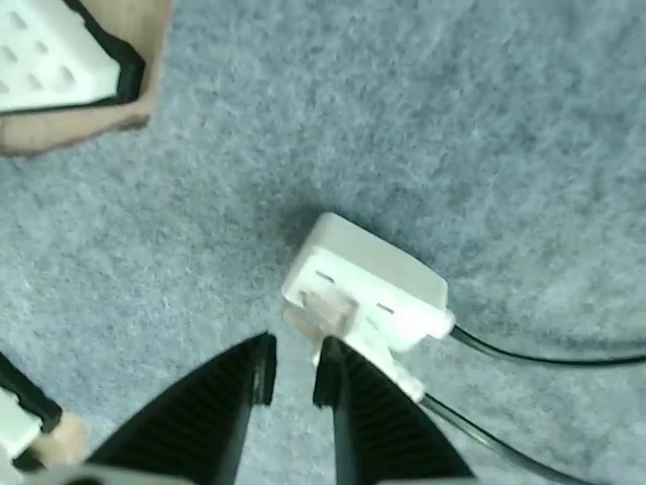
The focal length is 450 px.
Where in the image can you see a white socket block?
[368,282]

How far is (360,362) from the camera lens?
0.106 meters

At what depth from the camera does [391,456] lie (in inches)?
3.14

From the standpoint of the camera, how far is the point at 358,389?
97mm

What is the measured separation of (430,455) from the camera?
0.080 m

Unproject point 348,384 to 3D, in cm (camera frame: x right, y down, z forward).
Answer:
(0.3, 3.1, 9.9)

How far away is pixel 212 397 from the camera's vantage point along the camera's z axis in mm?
93

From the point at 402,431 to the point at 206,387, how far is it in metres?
0.041

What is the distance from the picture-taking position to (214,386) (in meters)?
0.096

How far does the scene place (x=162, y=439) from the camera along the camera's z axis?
8.2 cm

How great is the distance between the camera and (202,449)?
81 millimetres

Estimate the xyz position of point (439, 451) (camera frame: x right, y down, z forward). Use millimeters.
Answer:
(18, 37, 81)
